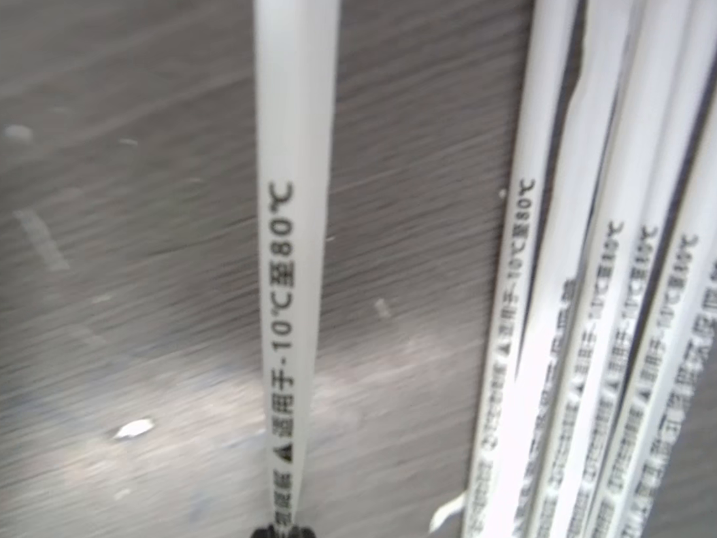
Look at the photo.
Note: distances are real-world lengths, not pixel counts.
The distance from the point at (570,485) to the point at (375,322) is 8 cm.
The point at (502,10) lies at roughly 11 cm from the camera.
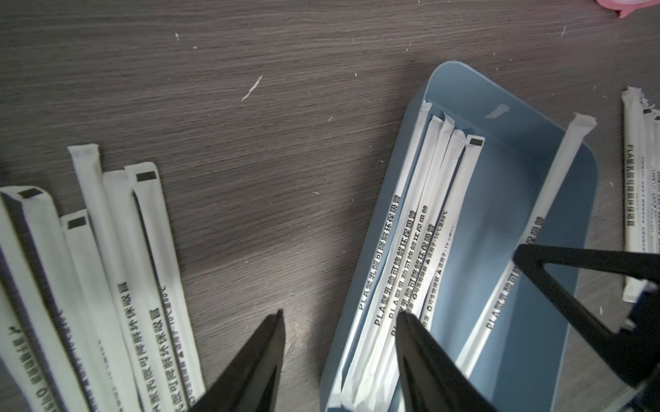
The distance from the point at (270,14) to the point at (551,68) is 29 cm.
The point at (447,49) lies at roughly 21 cm from the camera.
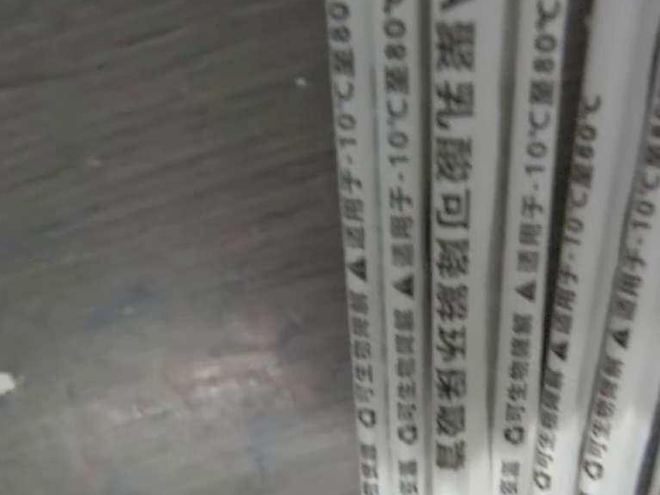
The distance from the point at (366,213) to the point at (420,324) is 2 cm.
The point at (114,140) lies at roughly 10 cm from the camera.
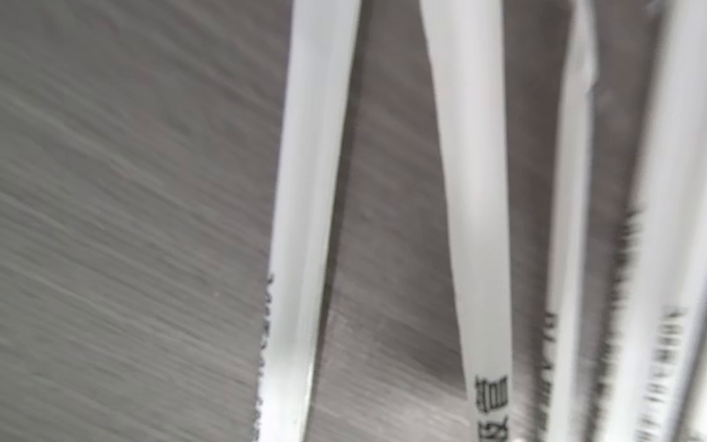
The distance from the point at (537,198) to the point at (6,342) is 13 cm.
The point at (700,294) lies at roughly 10 cm from the camera.
